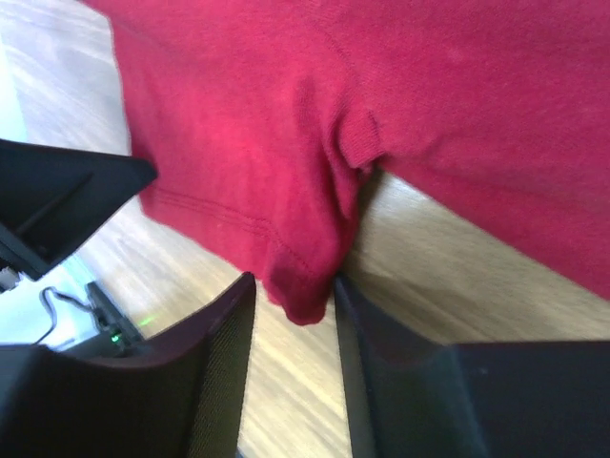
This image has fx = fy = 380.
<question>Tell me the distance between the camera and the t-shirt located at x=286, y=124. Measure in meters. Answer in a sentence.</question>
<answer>The camera is 0.130 metres from the t-shirt located at x=286, y=124.</answer>
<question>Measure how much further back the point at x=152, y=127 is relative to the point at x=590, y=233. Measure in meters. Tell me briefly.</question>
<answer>Around 0.122 metres deeper.</answer>
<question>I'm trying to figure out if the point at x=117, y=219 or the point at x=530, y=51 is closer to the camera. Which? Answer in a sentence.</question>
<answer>The nearer one is the point at x=530, y=51.</answer>
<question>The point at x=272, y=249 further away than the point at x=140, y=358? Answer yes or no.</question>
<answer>Yes</answer>
